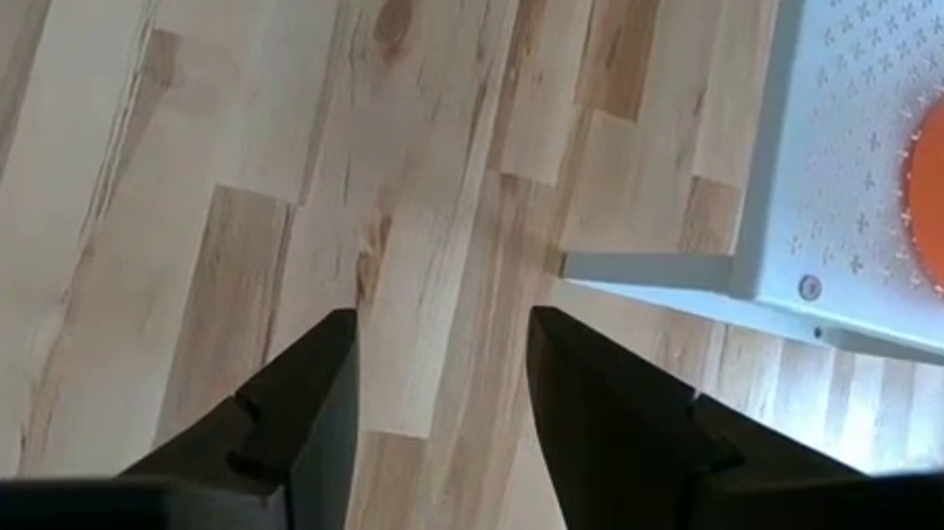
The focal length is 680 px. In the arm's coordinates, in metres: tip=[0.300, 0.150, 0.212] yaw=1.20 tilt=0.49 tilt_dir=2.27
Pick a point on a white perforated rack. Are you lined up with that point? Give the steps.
White perforated rack: at (907, 13)
Spot straight below the gripper: (290, 288)
Error right in the picture ≈ 0.226 m
Error up in the picture ≈ 0.111 m
Picture right, in the arm's axes = (cos(yaw), sin(yaw)) = (cos(1.20), sin(1.20)) = (0.362, 0.932)
Picture up, in the arm's axes = (-sin(yaw), cos(yaw)) = (-0.932, 0.362)
Move = error right × picture right + error up × picture up = 0.226 × (0.362, 0.932) + 0.111 × (-0.932, 0.362) = (-0.022, 0.251) m
New position = tip + move = (0.300, 0.150) + (-0.022, 0.251) = (0.278, 0.401) m
Length of the move = √((-0.022)² + 0.251²) = 0.252 m
Lined up (within 0.02 m)? 0.252 ≥ 0.02, so no
